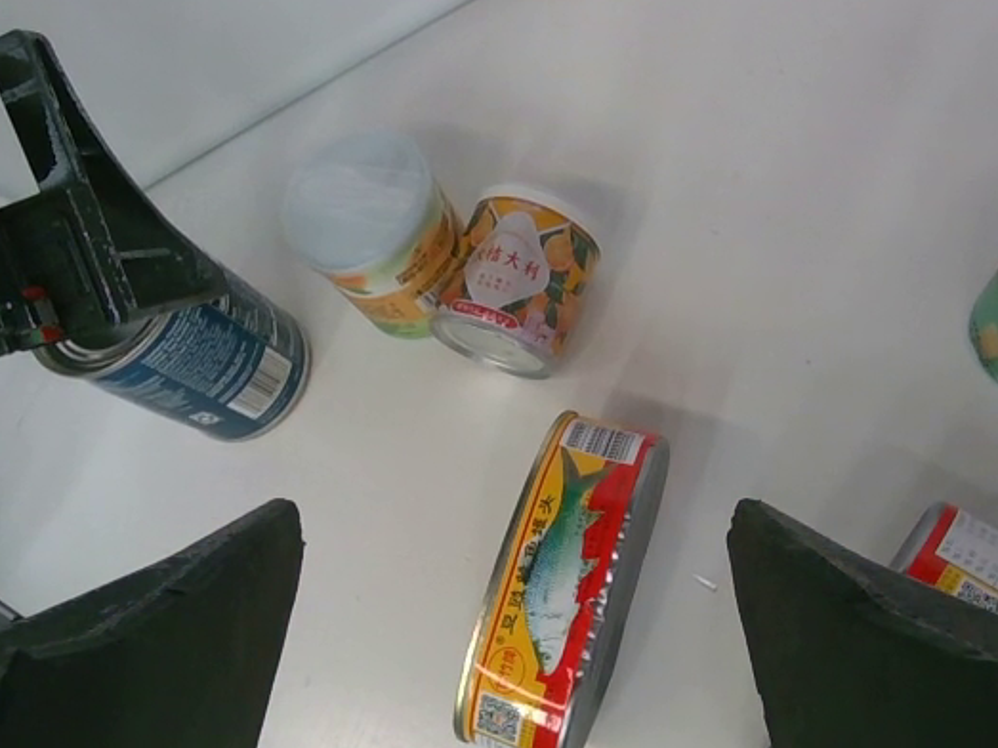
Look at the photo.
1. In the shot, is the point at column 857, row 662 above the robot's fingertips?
No.
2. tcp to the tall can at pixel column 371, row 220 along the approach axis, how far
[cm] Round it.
20 centimeters ahead.
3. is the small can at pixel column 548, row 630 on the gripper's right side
Yes.
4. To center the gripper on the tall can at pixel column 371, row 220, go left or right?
left
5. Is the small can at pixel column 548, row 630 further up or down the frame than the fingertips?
In the frame, the small can at pixel column 548, row 630 appears further down.
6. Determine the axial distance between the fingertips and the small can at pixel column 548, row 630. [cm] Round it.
4 centimeters.
